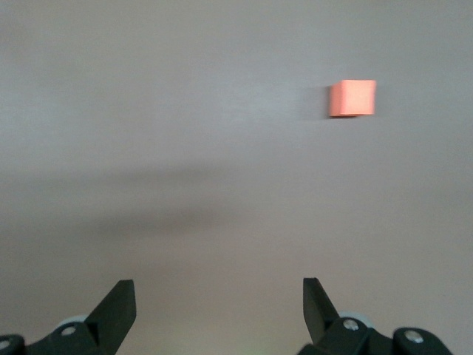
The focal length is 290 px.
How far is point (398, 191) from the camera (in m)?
0.617
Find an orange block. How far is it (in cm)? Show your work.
Location: (352, 98)
Opposite edges: (329, 98), (375, 98)
Span in the image = 375 − 329 = 46 px
Physical span ≈ 8.6 cm
Depth = focal length × physical span ÷ span in the image = 290 × 8.6 ÷ 46 = 54.2 cm
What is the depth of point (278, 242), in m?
0.623
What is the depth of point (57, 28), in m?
0.524
